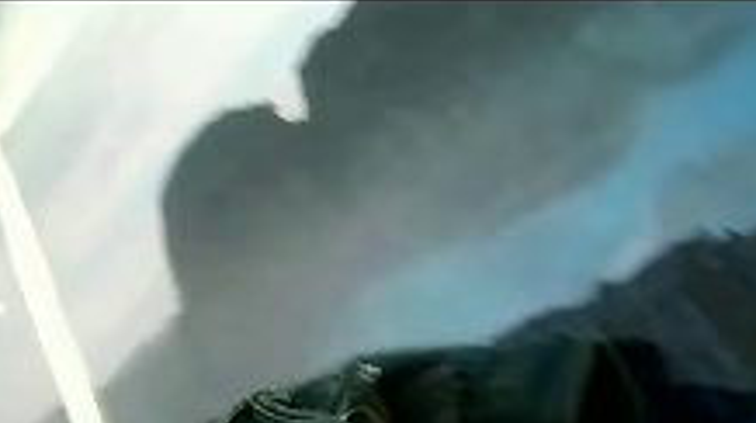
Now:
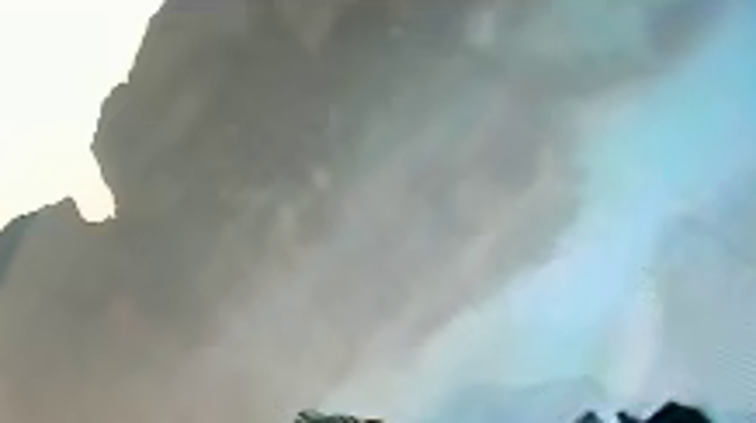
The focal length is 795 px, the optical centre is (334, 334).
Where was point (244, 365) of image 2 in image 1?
[334, 240]
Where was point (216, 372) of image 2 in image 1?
[314, 243]
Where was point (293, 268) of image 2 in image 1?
[378, 179]
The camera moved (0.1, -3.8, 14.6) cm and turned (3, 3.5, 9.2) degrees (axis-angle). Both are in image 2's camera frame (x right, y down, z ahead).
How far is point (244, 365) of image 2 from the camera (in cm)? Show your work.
Same point in image 1: (334, 240)
Lens distortion: small
Without the rotation = (334, 240) rotated by (-3, -3.5, -9.2) degrees = (274, 287)
Shift in y = 287 − 365 = -78 px
Pixels from centre = 287 − 334 = -47 px
Depth = (focal length × move down − pixels from centre × move ahead) / shift = (795 × (-3.8) − (-47) × 14.6) / (-78) = (-3021 − (-686.2)) / (-78) = -2334.8 / (-78) = 29.9 cm
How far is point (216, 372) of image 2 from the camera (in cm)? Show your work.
Same point in image 1: (314, 243)
Lens distortion: small
Without the rotation = (314, 243) rotated by (-3, -3.5, -9.2) degrees = (255, 293)
Shift in y = 293 − 372 = -79 px
Pixels from centre = 293 − 334 = -41 px
Depth = (focal length × move down − pixels from centre × move ahead) / shift = (795 × (-3.8) − (-41) × 14.6) / (-79) = (-3021 − (-598.6)) / (-79) = -2422.4 / (-79) = 30.7 cm
